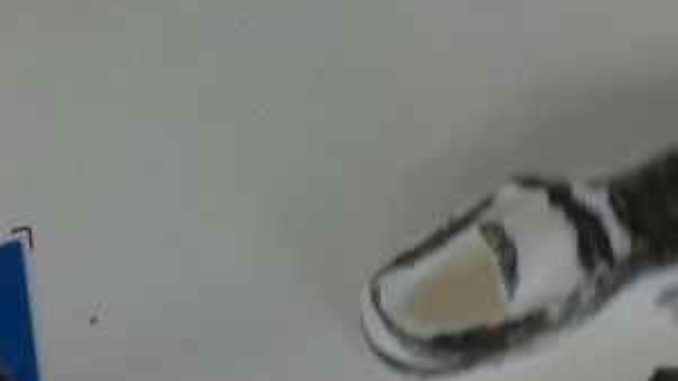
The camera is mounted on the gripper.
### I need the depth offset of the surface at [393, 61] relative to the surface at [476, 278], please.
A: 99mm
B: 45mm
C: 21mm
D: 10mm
A: 99mm

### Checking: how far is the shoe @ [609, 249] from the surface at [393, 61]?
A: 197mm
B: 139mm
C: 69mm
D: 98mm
B: 139mm

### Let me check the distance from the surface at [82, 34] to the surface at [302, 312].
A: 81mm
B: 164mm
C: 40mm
B: 164mm

